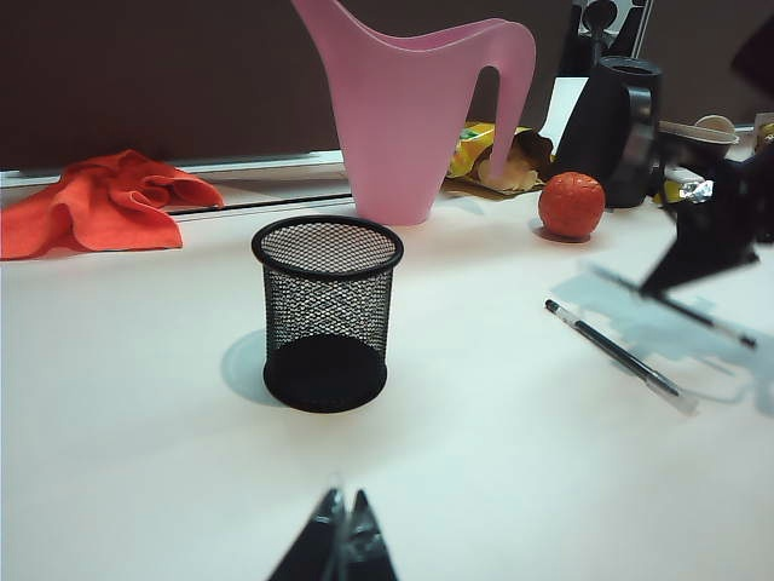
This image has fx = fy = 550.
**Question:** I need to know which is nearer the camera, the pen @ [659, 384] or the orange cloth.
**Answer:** The pen.

